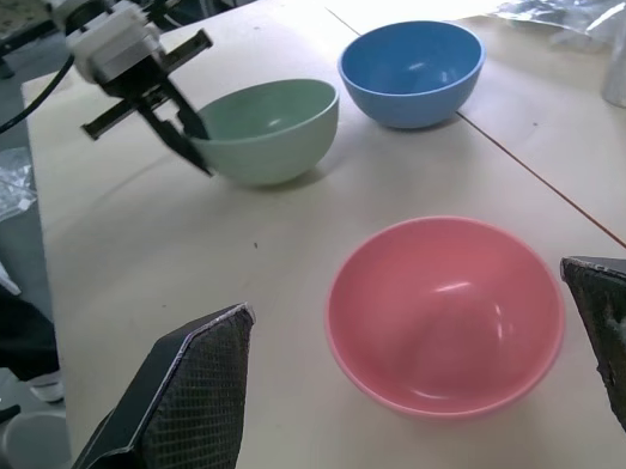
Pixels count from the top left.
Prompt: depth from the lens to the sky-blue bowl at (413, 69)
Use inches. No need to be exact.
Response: About 20in.

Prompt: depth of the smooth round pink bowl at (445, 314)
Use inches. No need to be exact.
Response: About 12in.

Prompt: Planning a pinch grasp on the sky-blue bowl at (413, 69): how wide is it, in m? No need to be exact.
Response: About 0.13m.

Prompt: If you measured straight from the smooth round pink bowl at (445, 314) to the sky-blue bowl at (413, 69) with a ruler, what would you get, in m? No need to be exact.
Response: About 0.31m.

